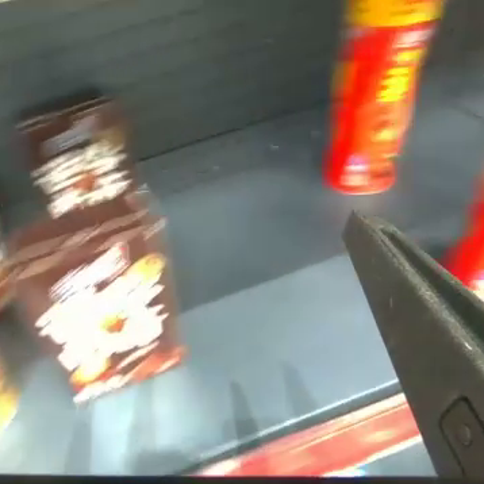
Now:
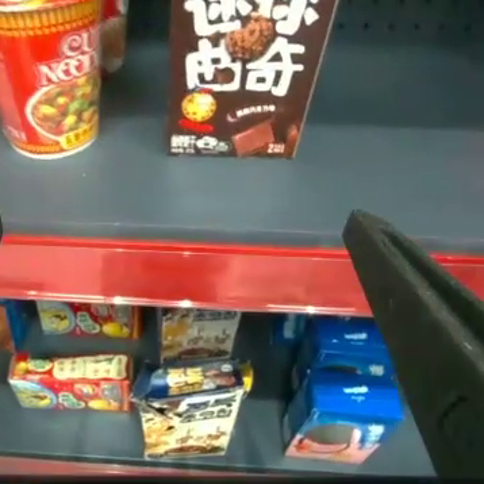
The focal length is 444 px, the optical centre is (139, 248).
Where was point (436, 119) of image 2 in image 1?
[283, 265]
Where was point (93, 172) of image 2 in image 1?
[22, 452]
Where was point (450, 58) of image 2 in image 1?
[279, 181]
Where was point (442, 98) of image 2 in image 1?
[283, 235]
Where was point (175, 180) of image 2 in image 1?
[93, 433]
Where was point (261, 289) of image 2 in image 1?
out of view
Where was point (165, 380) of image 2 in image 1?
out of view
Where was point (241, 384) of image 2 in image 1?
out of view
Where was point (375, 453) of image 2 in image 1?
out of view
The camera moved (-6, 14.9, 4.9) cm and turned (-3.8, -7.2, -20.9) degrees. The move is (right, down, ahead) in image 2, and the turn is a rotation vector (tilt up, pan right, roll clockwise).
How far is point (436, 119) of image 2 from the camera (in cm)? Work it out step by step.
Match in image 1: (283, 265)
Lens distortion: small
Without the rotation = (283, 265) rotated by (3.8, 7.2, 20.9) degrees = (334, 299)
Disparity in y = 299 − 119 = 180 px
Pixels from centre = 299 − 248 = 51 px
Depth = (focal length × move down − pixels from centre × move ahead) ÷ disparity = (444 × 14.9 − 51 × 4.9) ÷ 180 = (6615.6 − 249.9) ÷ 180 = 6365.7 ÷ 180 = 35.4 cm
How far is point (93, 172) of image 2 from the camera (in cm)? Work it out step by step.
Match in image 1: (22, 452)
Lens distortion: small
Without the rotation = (22, 452) rotated by (3.8, 7.2, 20.9) degrees = (25, 370)
Disparity in y = 370 − 172 = 198 px
Pixels from centre = 370 − 248 = 122 px
Depth = (focal length × move down − pixels from centre × move ahead) ÷ disparity = (444 × 14.9 − 122 × 4.9) ÷ 198 = (6615.6 − 597.8) ÷ 198 = 6017.8 ÷ 198 = 30.4 cm
